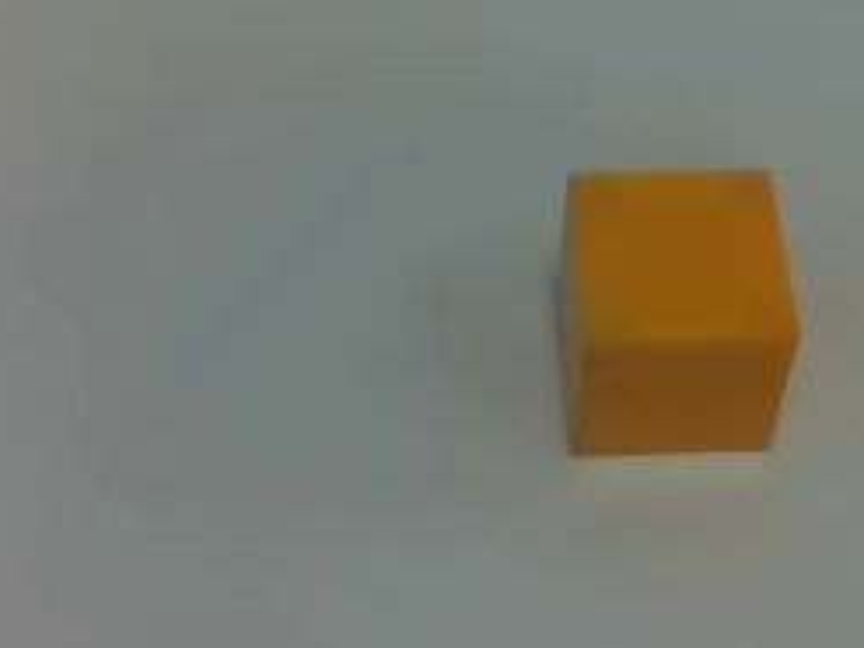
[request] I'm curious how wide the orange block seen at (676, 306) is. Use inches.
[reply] approx. 1.7 inches
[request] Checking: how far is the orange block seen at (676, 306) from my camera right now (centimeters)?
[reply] approx. 39.1 centimeters
